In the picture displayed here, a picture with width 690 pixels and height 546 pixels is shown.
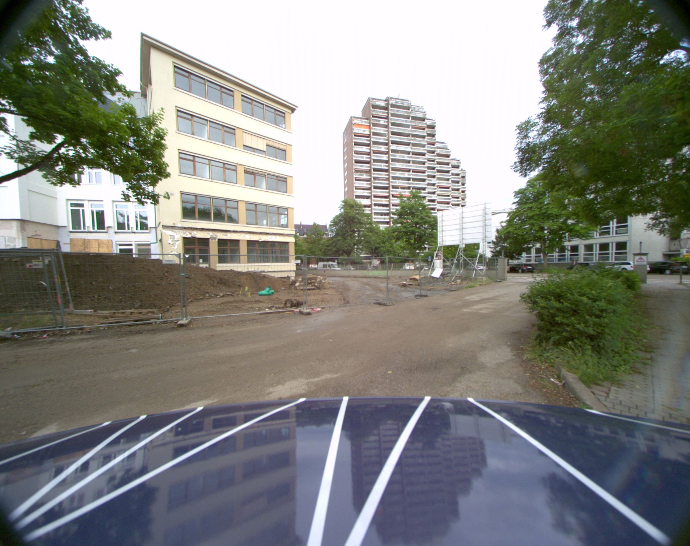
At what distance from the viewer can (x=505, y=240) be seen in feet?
135

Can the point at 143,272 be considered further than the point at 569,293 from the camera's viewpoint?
Yes

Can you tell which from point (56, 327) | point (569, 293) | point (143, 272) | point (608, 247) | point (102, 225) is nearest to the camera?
point (569, 293)

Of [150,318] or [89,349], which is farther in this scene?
[150,318]

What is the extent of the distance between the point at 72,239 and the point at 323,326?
32.6 metres

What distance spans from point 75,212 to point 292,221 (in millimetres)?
22906

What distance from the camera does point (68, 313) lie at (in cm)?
709

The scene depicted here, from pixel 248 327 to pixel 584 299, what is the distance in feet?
23.7

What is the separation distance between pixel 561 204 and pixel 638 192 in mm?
2186

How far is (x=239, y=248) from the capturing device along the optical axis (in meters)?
26.0

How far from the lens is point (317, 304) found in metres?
11.0

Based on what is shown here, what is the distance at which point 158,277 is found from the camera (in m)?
11.4

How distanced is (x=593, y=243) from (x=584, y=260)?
3423 mm

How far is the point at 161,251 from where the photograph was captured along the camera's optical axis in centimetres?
2244

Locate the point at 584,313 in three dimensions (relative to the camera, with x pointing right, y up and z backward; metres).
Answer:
(3.08, -0.49, -3.13)

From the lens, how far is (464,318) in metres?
7.11

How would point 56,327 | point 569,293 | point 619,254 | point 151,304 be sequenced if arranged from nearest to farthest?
1. point 569,293
2. point 56,327
3. point 151,304
4. point 619,254

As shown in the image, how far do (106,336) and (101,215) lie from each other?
34.9m

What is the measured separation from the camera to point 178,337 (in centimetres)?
614

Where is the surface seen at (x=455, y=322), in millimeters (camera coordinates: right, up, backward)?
(3001, -1285, -6632)

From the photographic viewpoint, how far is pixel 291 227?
2980 centimetres

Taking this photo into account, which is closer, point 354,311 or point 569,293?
point 569,293

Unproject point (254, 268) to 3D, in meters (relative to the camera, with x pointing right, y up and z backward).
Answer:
(-10.19, 0.84, -26.86)
